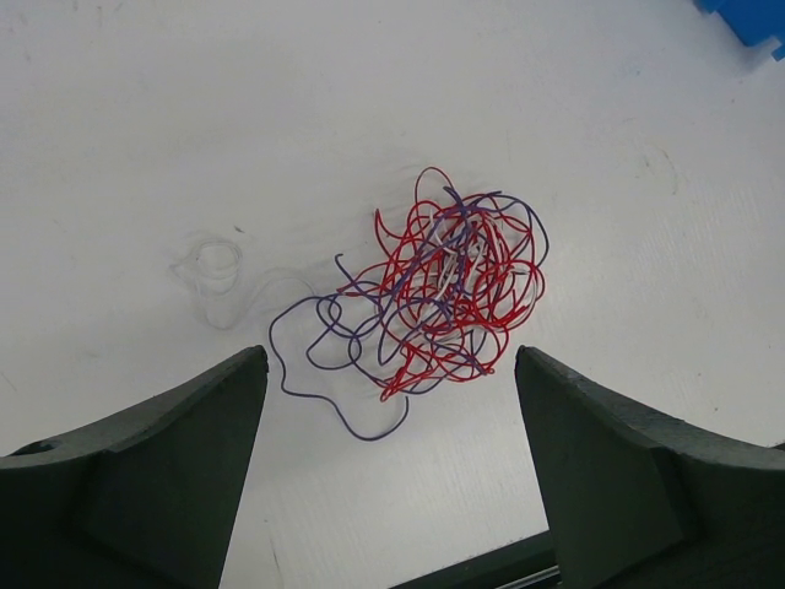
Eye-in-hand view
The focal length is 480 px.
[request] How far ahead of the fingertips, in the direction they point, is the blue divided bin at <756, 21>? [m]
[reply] 0.298 meters
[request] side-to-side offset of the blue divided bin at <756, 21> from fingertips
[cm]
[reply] 26.4 centimeters to the right
